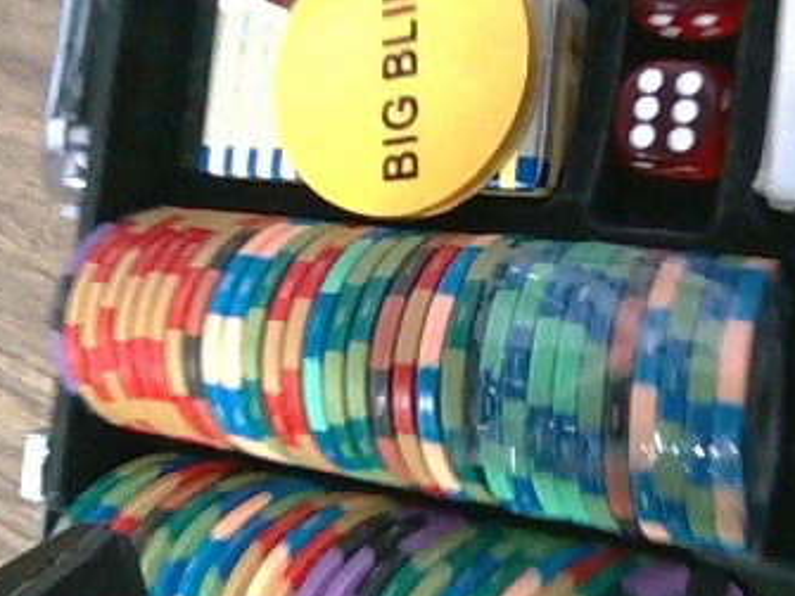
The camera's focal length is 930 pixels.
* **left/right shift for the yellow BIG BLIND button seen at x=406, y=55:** Left by 0.019 m
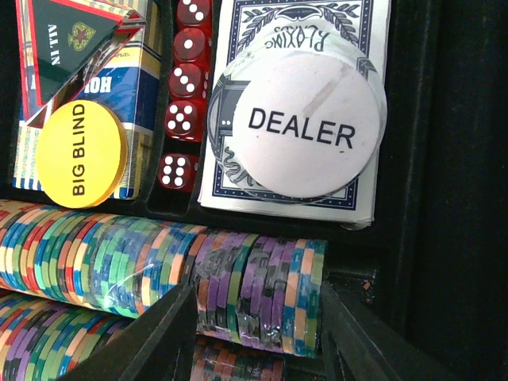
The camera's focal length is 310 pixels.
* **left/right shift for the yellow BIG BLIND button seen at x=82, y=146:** Left by 0.076 m
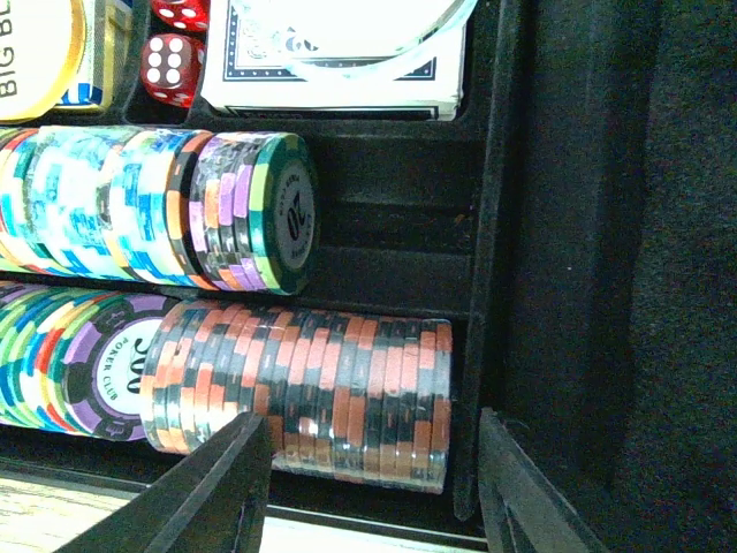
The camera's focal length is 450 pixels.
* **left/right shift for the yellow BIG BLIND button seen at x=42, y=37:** Left by 0.087 m
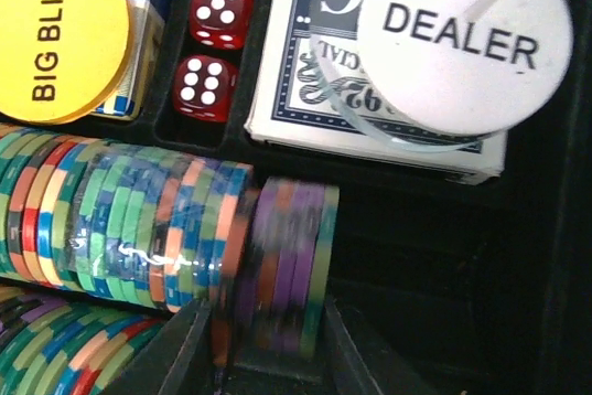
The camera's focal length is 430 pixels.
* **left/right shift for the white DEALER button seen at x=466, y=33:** Right by 0.045 m
